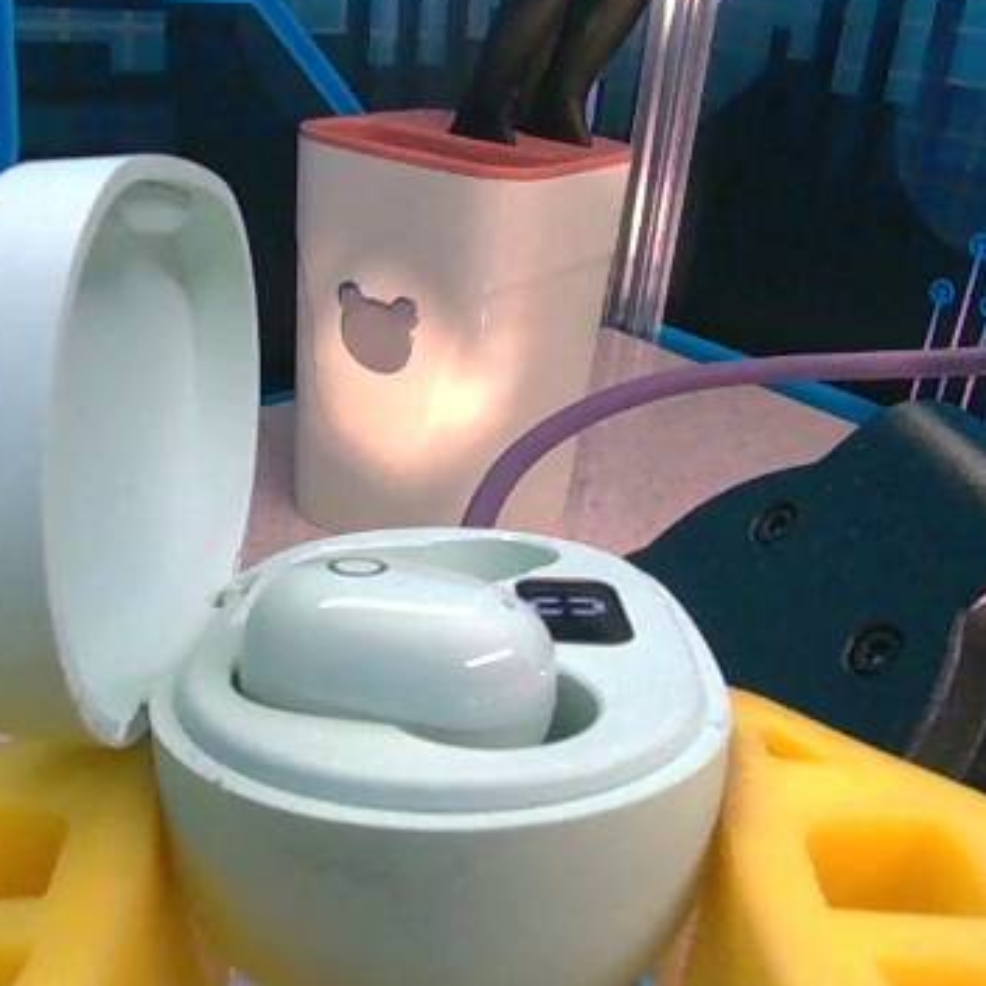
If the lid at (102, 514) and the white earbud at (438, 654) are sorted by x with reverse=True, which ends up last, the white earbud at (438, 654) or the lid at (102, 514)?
the lid
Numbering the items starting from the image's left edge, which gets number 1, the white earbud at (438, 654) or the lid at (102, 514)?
the lid
